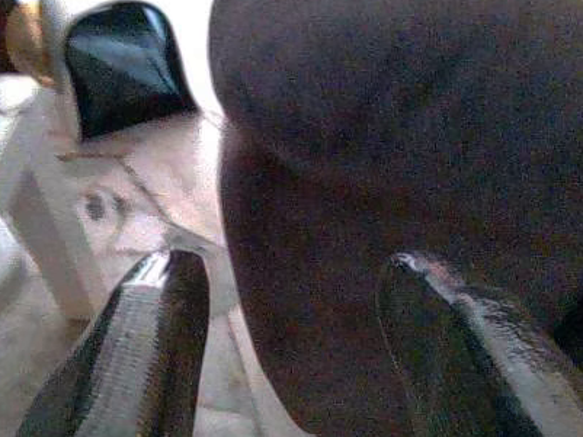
Which is nearest the camera out of point 58,7 and point 252,323? point 252,323
which one is more distant point 477,356 or the spot at pixel 114,60 the spot at pixel 114,60
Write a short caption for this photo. Gripper fingers near a large dark surface
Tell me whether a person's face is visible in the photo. No, there is no face visible in the photo.
Depth reading at point 294,219? 323 millimeters
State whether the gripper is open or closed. Open
